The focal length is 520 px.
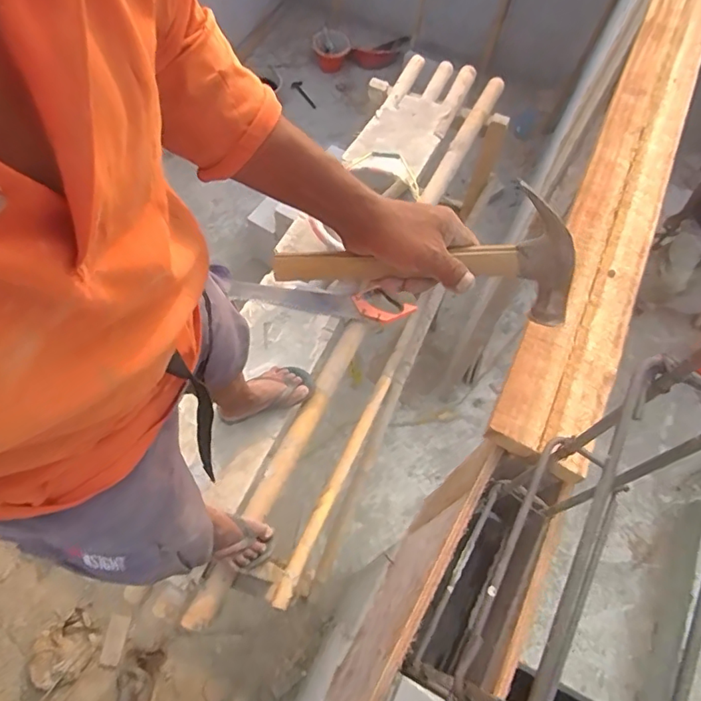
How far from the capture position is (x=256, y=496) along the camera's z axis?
1.19m

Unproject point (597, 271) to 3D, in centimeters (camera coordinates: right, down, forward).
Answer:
(31.6, -10.1, 66.9)

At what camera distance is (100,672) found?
2.23m

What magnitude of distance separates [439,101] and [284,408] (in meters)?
1.23

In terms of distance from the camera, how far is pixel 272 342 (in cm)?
135.7

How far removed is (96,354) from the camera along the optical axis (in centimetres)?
27.9

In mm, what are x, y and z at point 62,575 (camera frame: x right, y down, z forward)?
(-1313, 1022, 2366)

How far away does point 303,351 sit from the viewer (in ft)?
4.43

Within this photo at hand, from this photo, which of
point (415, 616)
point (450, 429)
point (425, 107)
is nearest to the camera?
point (415, 616)

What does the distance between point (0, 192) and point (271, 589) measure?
1.14 metres

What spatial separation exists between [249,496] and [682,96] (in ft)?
3.64

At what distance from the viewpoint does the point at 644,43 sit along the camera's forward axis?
88.6cm

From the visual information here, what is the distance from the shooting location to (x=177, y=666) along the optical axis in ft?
7.13

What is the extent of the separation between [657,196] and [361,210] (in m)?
0.53

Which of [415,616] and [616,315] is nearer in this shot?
[415,616]

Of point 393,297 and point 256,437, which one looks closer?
point 256,437

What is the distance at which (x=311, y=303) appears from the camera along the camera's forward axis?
4.551ft

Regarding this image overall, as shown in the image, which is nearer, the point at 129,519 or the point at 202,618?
the point at 129,519

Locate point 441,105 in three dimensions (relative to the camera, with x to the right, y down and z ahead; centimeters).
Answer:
(30.6, -82.5, 174.6)

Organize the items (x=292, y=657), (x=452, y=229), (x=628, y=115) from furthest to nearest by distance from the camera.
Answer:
(x=292, y=657) → (x=628, y=115) → (x=452, y=229)

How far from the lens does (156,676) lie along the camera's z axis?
231.6cm

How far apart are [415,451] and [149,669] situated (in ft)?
5.01

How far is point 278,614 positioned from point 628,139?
2.41 metres
